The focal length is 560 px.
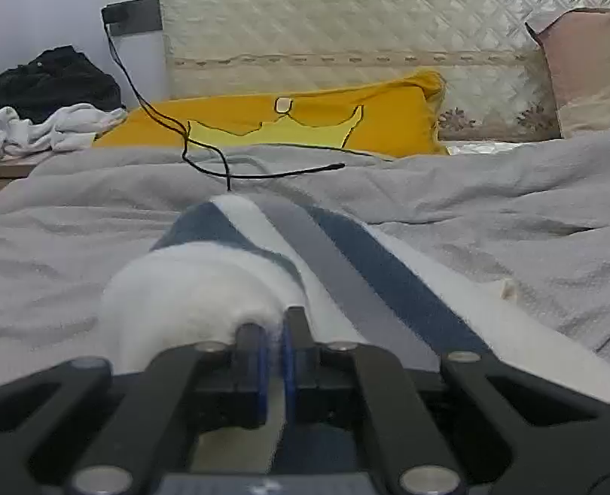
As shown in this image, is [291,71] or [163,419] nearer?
[163,419]

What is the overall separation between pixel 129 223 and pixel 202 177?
122 millimetres

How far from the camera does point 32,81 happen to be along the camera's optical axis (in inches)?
48.54

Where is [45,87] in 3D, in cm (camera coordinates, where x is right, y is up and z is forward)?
(-64.1, 38.8, 123.7)

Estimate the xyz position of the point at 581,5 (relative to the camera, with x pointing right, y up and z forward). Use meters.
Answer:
(0.570, 0.473, 0.958)

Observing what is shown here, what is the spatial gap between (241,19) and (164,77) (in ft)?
1.00

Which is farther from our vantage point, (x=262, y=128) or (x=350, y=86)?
(x=350, y=86)

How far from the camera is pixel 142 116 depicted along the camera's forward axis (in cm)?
108.7

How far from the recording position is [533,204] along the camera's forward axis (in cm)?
66.9

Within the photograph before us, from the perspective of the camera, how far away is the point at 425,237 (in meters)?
0.65

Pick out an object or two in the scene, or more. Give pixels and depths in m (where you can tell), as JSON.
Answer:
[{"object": "rumpled grey sheet", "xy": [597, 234], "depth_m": 0.591}, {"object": "yellow pillow", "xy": [297, 119], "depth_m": 0.999}, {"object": "black cable", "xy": [199, 150]}]

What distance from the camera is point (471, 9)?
40.82 inches

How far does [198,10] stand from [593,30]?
2.789 ft

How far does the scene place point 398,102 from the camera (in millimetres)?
991

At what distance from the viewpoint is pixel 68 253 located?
0.66m

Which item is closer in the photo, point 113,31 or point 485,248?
point 485,248

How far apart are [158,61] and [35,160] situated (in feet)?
1.46

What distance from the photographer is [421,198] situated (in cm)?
70.6
